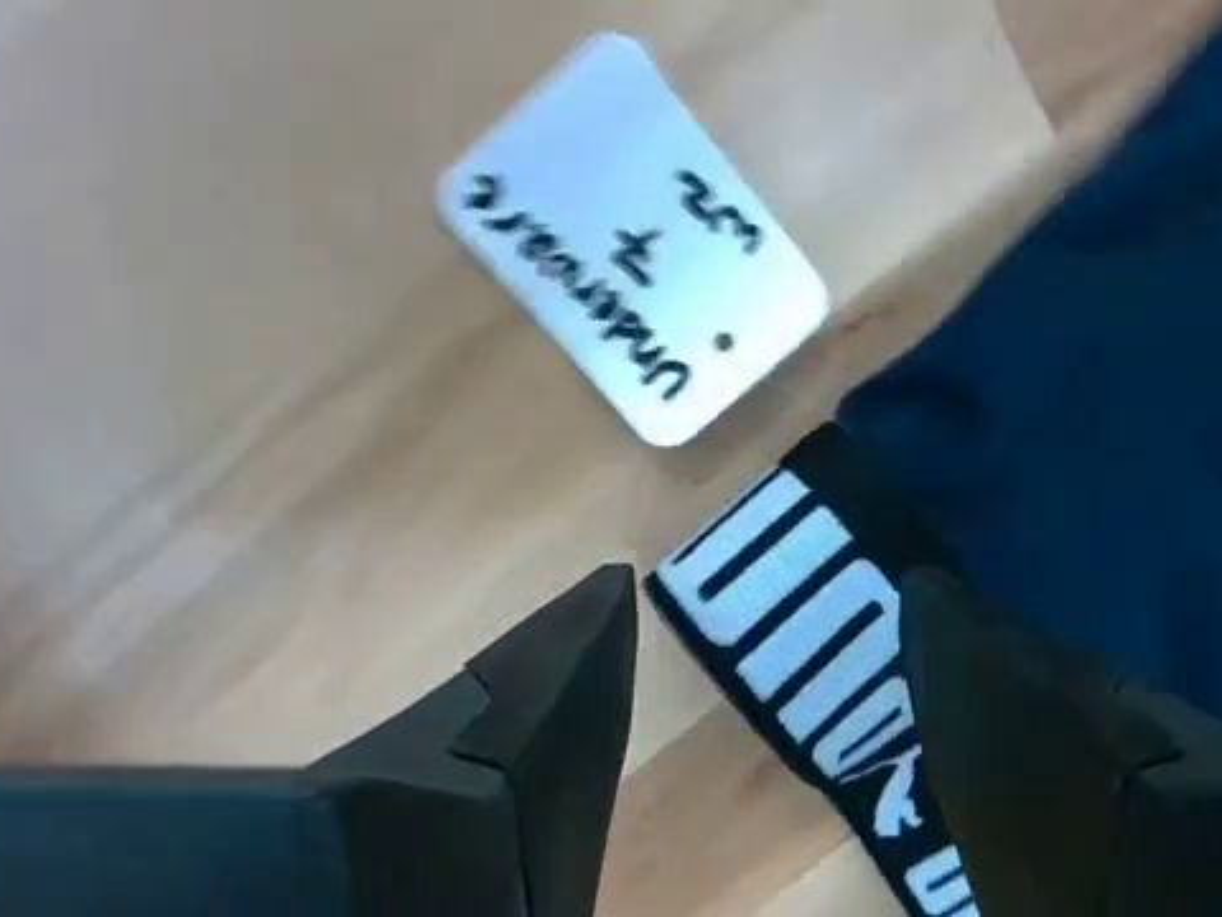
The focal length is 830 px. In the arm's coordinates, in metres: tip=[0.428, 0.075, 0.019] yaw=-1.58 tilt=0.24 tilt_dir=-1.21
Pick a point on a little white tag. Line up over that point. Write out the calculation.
Little white tag: pixel (599, 202)
Spot straight below the gripper: (730, 542)
Offset right in the image: about -0.019 m
Offset up in the image: about 0.053 m
Image right, in the arm's axes = (cos(yaw), sin(yaw)) = (cos(-1.58), sin(-1.58)) = (-0.009, -1.000)
Image up, in the arm's axes = (-sin(yaw), cos(yaw)) = (1.000, -0.009)
Move = offset right * image right + offset up * image up = -0.019 * (-0.009, -1.000) + 0.053 * (1.000, -0.009) = (0.053, 0.019) m
Target = tip + move = (0.428, 0.075) + (0.053, 0.019) = (0.481, 0.094) m
Length of the move = sqrt(0.053^2 + 0.019^2) = 0.056 m
Lined up before moving (within 0.02 m)? 0.056 >= 0.02, so no
